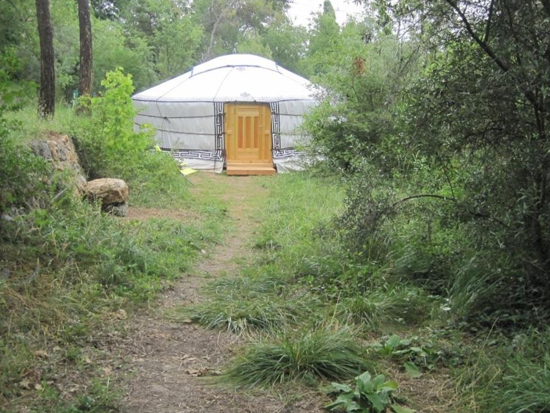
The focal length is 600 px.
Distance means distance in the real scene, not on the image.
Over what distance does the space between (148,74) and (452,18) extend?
19897mm

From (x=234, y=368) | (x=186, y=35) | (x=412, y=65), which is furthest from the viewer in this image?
(x=186, y=35)

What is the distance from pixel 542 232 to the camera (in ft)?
11.6

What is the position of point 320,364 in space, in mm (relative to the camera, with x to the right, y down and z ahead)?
(250, 858, 3304)

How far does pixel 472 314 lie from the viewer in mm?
3853

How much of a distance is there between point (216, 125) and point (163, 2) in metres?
11.8

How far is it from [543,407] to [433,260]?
7.29 ft

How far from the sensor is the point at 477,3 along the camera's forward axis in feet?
12.0

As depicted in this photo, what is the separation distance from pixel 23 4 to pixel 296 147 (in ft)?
19.7

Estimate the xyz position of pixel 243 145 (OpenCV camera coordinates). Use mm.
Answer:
(-744, -1450, 14407)

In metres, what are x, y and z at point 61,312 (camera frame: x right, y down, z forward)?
(-1.37, 0.68, 3.86)

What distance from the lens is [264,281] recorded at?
490 centimetres

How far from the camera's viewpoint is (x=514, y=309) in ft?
12.3

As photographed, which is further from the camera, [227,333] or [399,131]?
[399,131]

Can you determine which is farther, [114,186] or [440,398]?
[114,186]

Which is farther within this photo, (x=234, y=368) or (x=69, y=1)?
(x=69, y=1)

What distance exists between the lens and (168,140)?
14781mm

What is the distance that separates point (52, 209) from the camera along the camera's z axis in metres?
5.16

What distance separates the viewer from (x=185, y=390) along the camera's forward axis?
3.22m

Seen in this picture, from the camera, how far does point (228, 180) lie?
12563 mm

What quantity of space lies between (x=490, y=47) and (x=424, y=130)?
2.17 feet

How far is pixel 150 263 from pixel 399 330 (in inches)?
88.3

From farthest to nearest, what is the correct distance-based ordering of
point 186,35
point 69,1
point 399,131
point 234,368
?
point 186,35 → point 69,1 → point 399,131 → point 234,368
